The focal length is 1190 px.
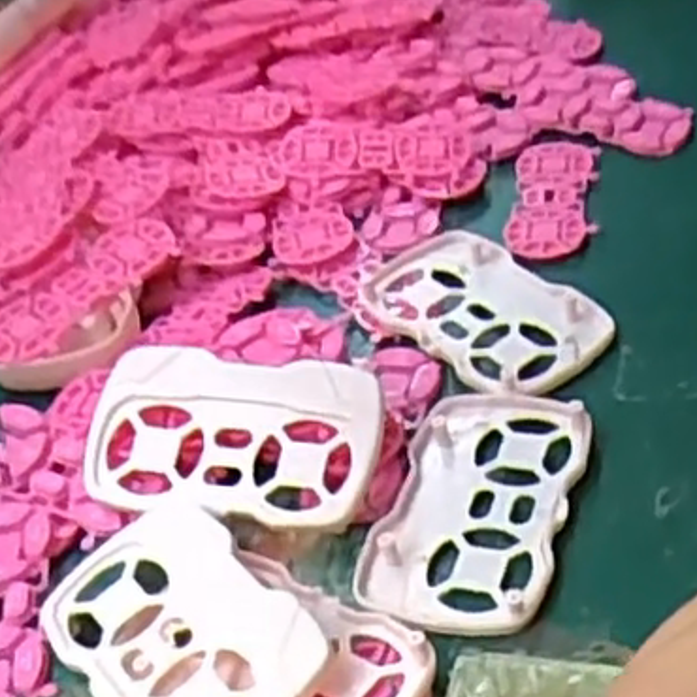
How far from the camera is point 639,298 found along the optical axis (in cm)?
41.3

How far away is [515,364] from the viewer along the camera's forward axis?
39.7cm

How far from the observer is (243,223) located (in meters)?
0.467

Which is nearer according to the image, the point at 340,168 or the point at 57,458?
the point at 57,458

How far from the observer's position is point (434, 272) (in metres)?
0.437

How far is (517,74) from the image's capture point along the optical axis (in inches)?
20.97

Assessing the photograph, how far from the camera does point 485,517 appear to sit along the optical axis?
0.345m

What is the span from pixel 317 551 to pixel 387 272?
12.6cm

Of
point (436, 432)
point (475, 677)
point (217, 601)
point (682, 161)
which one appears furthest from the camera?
point (682, 161)

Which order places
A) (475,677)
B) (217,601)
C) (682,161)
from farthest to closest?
(682,161), (217,601), (475,677)

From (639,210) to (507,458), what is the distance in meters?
0.144

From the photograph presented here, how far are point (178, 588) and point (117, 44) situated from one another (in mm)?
314

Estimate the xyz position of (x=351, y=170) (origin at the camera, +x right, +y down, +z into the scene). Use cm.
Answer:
(0.2, -7.0, 48.1)

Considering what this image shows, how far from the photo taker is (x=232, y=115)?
51.0 cm

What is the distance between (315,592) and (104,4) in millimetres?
394

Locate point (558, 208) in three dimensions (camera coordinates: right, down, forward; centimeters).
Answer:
(8.2, -5.4, 45.9)

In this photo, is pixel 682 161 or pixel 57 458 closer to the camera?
pixel 57 458

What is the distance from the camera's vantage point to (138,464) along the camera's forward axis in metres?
0.371

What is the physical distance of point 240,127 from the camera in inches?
19.94

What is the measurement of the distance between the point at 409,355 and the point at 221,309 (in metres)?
0.074

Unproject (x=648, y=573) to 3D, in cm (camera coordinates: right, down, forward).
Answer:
(8.5, 6.3, 32.4)

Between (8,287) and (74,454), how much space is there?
82mm
